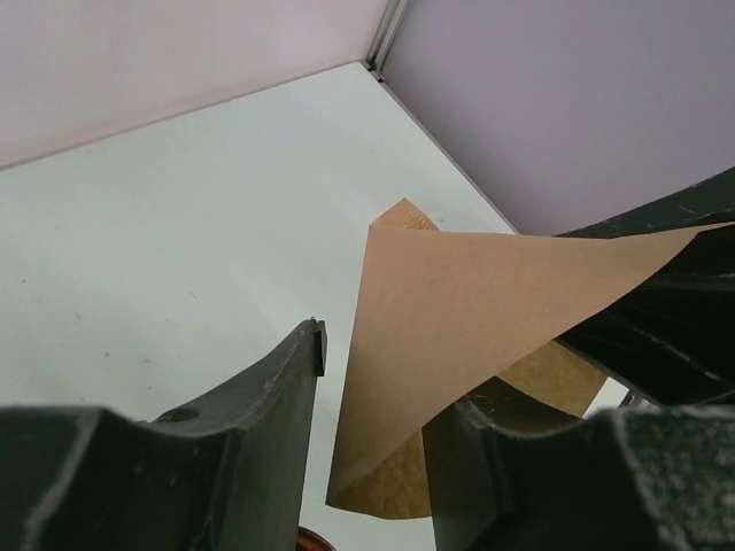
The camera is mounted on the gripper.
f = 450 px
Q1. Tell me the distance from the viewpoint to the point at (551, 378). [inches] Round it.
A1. 6in.

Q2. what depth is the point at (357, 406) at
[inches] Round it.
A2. 5in.

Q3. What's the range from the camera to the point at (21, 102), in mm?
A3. 453mm.

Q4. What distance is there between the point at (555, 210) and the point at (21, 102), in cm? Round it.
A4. 73cm.

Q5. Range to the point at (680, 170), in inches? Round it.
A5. 24in.

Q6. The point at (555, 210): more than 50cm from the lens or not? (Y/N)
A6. Y.

